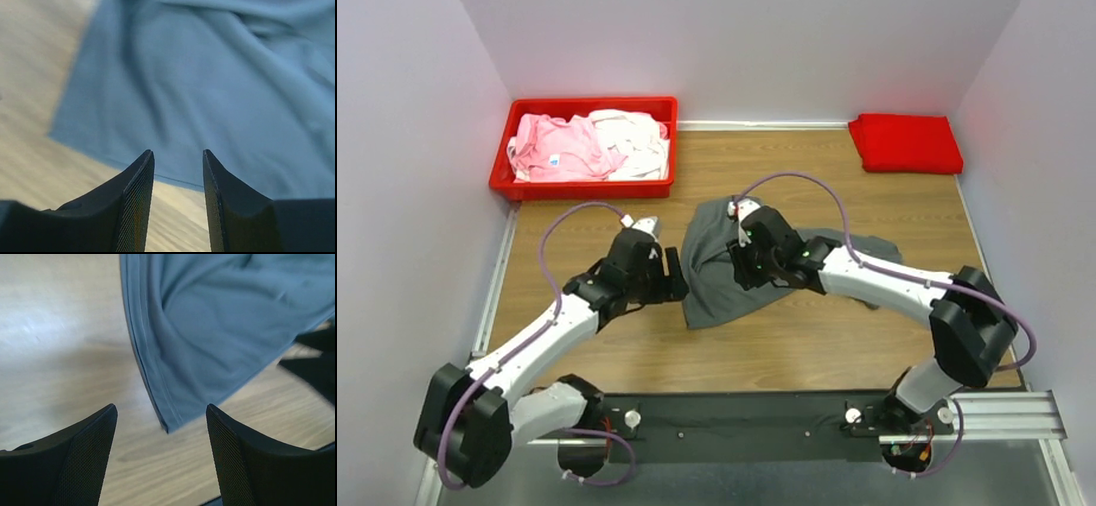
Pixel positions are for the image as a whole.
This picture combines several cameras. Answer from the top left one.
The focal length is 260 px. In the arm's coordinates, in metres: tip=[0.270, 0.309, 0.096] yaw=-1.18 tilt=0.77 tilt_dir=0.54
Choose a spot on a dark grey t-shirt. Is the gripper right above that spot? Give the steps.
Dark grey t-shirt: pixel (253, 93)
Spot straight below the gripper: (194, 133)
Gap right in the picture ≈ 0.050 m
Gap up in the picture ≈ 0.035 m
Picture right, in the arm's axes = (cos(yaw), sin(yaw)) = (cos(-1.18), sin(-1.18)) = (0.381, -0.925)
Picture up, in the arm's axes = (-sin(yaw), cos(yaw)) = (0.925, 0.381)
Move = gap right × picture right + gap up × picture up = 0.050 × (0.381, -0.925) + 0.035 × (0.925, 0.381) = (0.051, -0.033) m
Target = tip + move = (0.270, 0.309) + (0.051, -0.033) = (0.321, 0.276) m
Length of the move = √(0.051² + (-0.033)²) = 0.061 m
Lined up (within 0.02 m)? 0.061 ≥ 0.02, so no
